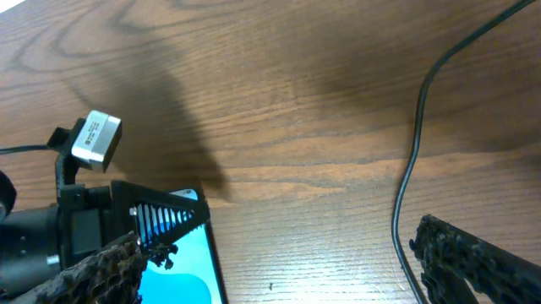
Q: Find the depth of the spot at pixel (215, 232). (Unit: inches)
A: 10.7 in
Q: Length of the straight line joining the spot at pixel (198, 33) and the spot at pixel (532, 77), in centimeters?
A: 30.4 cm
